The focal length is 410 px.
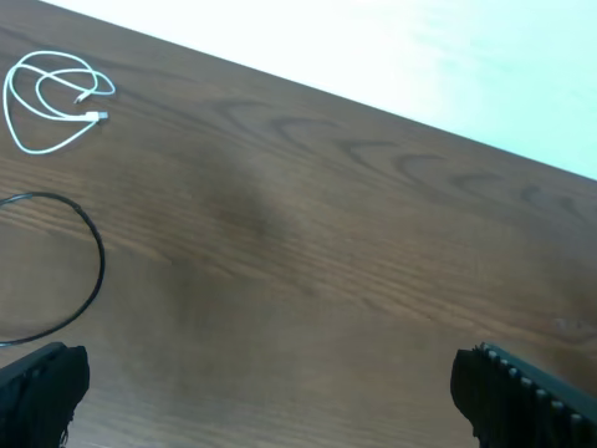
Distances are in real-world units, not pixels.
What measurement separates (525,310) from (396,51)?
41.8 cm

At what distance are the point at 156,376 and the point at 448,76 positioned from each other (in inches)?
22.68

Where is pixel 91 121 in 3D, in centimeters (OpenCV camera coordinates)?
(-26.9, -13.3, 50.6)

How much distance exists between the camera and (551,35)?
22.01 inches

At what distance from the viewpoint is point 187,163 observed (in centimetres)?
52.6

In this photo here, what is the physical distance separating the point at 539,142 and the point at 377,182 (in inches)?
12.87

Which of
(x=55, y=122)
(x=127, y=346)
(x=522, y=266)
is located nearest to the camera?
(x=127, y=346)

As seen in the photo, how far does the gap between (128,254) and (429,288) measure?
0.391 meters

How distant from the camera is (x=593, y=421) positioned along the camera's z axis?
0.065m

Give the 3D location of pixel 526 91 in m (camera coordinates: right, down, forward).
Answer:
(0.348, -0.203, 0.636)

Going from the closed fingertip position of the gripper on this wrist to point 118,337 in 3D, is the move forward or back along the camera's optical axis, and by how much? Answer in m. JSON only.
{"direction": "forward", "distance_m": 0.311}

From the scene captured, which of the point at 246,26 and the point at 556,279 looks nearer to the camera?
the point at 246,26

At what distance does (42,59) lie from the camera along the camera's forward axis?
0.525 m

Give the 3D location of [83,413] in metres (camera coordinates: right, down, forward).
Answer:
(-0.203, 0.179, 0.366)

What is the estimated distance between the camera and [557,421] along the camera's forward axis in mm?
71

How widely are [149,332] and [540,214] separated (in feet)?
2.117

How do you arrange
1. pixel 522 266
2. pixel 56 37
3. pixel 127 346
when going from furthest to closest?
pixel 522 266 → pixel 56 37 → pixel 127 346

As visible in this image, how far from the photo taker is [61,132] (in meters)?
0.487

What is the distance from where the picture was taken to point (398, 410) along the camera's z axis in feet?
1.539

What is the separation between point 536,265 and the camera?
0.647 meters

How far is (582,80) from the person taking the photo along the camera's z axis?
613 millimetres

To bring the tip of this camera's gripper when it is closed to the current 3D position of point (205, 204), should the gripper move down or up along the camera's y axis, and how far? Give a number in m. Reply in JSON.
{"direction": "up", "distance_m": 0.058}

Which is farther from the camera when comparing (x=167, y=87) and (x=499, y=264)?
(x=499, y=264)

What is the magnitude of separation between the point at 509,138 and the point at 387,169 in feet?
0.837

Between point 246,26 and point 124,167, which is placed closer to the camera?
point 124,167

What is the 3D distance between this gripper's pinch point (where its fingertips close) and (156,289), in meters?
0.378

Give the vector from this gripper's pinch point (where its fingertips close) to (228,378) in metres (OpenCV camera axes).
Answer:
(-0.068, 0.130, 0.328)
